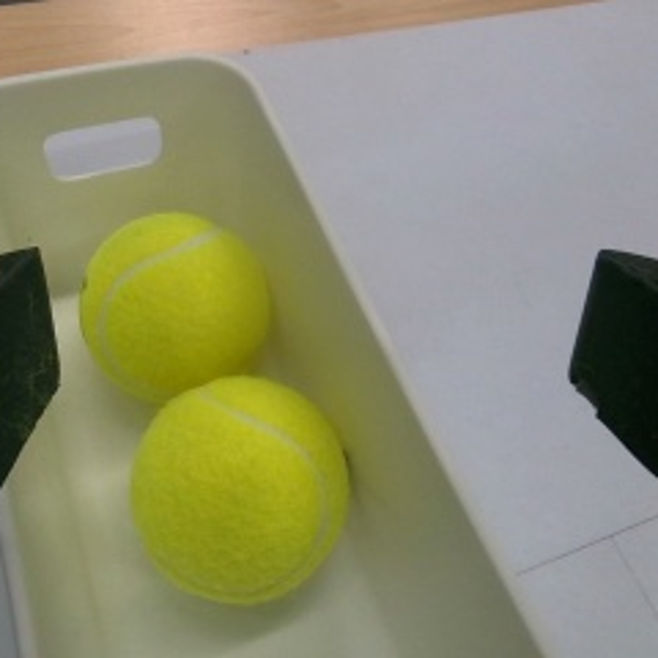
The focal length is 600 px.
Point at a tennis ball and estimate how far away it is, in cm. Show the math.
Location: (239, 467)
Endpoints: (239, 376), (239, 604)
Size in the image = 604 - 376 = 228 px
True size ≈ 6.5 cm
Depth = focal length * true size / size in the image = 600 * 6.5 / 228 = 17.1 cm
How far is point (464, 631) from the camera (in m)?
0.143
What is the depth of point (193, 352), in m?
0.200
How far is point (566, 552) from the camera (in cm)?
20.9
